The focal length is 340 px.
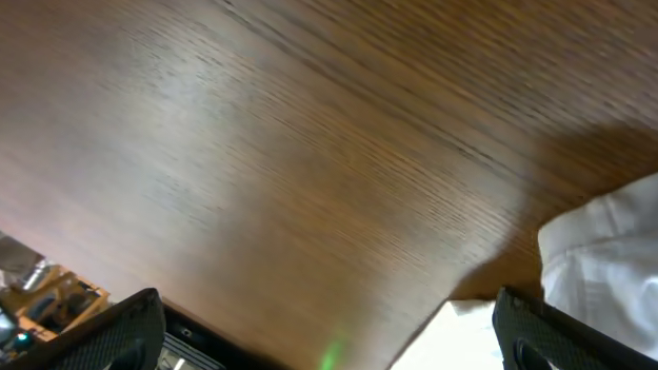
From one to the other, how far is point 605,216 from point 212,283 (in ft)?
0.856

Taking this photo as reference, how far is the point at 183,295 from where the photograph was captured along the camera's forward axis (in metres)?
0.319

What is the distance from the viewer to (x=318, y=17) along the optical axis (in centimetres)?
11.7

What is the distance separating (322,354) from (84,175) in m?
0.232

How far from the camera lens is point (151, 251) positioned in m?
0.283

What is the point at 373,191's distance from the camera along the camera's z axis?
15.7 centimetres

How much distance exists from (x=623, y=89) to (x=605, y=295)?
0.288 feet

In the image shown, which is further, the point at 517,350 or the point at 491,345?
the point at 491,345

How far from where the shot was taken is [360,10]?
0.365 feet

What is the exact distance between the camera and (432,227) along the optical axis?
158 millimetres

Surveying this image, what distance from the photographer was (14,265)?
1.017 metres

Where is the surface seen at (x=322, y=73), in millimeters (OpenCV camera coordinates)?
(-2, -42, 130)

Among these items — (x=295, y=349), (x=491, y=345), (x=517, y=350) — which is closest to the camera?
(x=517, y=350)

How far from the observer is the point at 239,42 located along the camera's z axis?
0.134 meters

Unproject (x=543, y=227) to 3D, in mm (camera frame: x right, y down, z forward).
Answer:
(87, 17, 136)

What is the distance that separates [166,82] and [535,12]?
5.92 inches

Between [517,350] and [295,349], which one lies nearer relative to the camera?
[517,350]

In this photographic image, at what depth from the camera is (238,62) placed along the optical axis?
14.0cm

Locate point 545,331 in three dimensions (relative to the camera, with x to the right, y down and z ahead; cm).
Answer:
(4.7, 3.2, 7.3)

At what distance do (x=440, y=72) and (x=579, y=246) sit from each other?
0.296 feet

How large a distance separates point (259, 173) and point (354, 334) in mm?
145

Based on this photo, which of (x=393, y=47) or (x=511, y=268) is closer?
(x=393, y=47)

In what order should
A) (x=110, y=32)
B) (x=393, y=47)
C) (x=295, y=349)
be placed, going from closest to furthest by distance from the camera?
(x=393, y=47) → (x=110, y=32) → (x=295, y=349)
